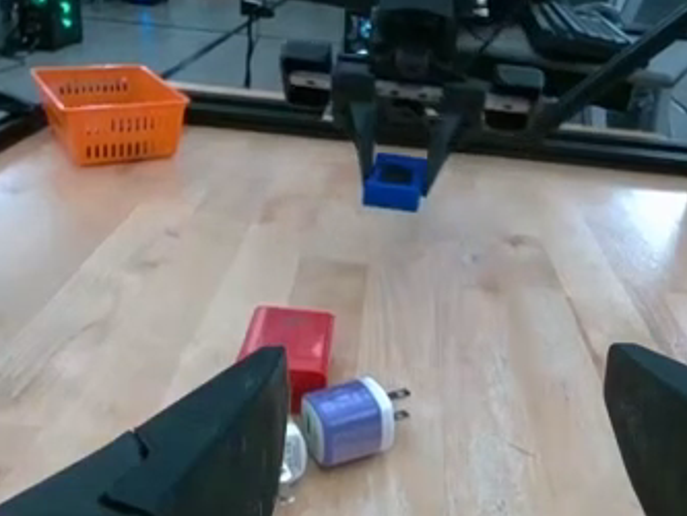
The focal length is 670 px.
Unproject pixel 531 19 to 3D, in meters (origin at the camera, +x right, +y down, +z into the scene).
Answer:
(0.298, -0.377, 1.034)

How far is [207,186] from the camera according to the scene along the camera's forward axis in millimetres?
590

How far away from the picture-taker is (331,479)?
0.980ft

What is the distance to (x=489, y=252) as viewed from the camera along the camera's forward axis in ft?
1.698

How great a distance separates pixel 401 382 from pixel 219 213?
0.800 ft

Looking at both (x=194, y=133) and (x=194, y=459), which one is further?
(x=194, y=133)

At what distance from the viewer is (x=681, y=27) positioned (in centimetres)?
66.8

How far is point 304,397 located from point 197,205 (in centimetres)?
29.3

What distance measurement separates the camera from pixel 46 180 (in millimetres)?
574

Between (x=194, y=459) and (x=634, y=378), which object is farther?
(x=634, y=378)

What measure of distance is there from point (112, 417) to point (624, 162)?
616 millimetres

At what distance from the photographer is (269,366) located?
0.097m

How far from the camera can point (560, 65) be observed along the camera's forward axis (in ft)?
3.130

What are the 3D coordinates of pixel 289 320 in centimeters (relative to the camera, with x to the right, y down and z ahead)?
(-2.8, 3.3, 35.6)

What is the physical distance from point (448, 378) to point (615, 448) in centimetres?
9.4

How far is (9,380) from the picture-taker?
345 millimetres

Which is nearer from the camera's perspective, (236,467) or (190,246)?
(236,467)

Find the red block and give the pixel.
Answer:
[296, 349]
